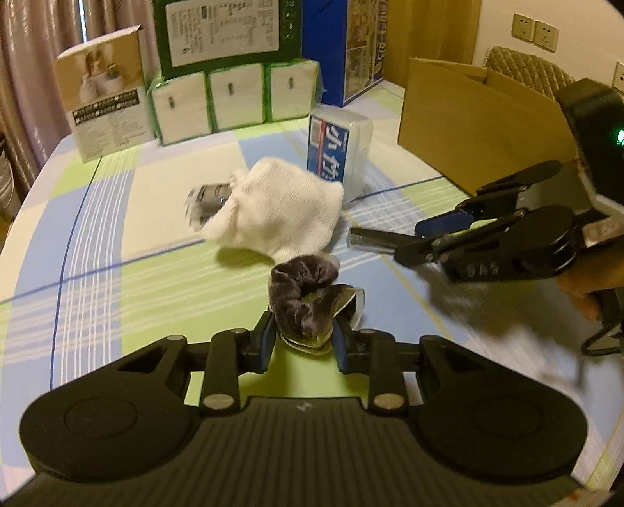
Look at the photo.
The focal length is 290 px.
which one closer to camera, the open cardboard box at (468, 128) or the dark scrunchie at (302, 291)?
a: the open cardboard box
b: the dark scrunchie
b: the dark scrunchie
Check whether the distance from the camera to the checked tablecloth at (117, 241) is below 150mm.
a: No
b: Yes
a: No
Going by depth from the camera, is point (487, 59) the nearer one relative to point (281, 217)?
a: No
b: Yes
a: No
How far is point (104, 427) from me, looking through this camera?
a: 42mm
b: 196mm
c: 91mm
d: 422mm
a: 42mm
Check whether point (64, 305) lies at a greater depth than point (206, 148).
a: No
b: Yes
a: No
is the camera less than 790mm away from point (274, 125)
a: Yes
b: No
a: Yes
